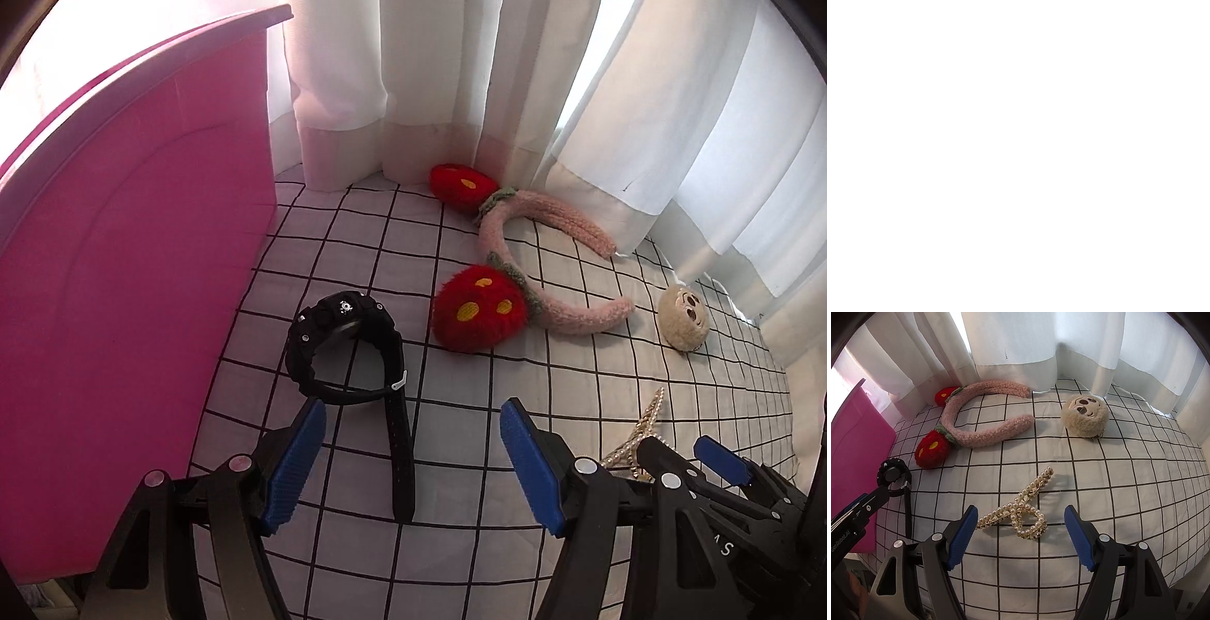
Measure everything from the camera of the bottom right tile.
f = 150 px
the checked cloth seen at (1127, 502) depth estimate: 14.8 cm
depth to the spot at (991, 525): 16.0 cm
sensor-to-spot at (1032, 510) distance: 13.3 cm
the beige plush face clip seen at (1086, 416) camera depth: 15.7 cm
